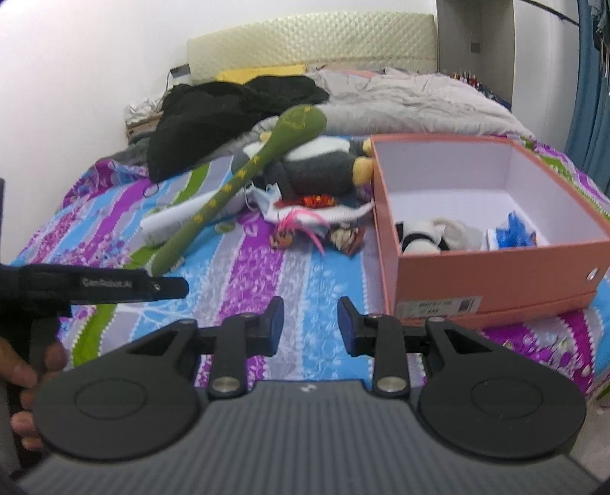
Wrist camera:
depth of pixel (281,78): 1015 millimeters
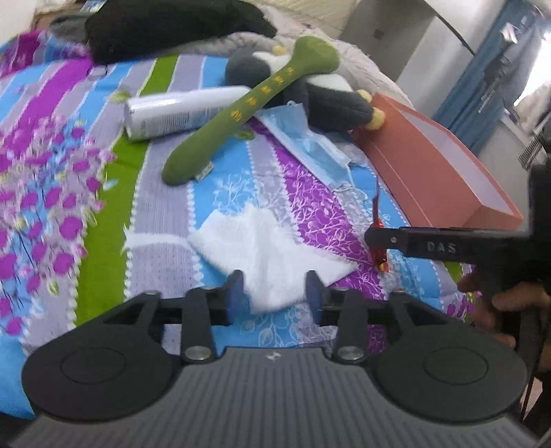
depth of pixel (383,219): 358 millimeters
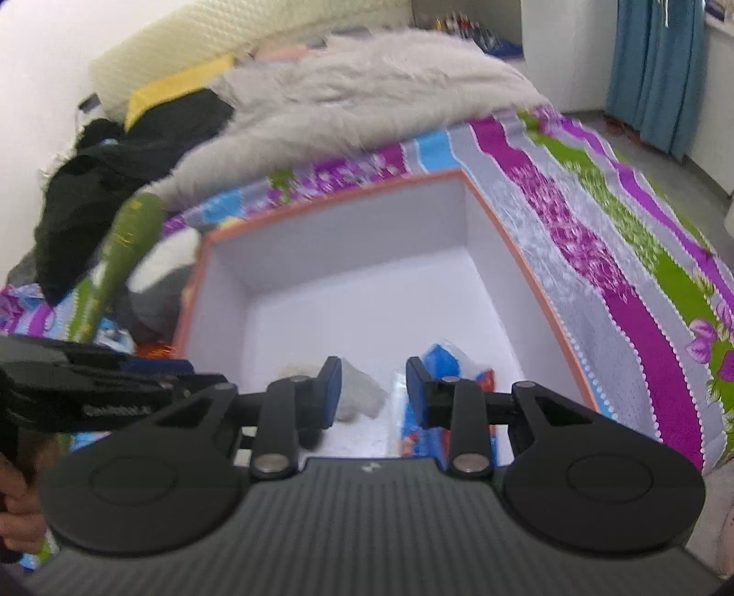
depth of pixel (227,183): 573 millimeters
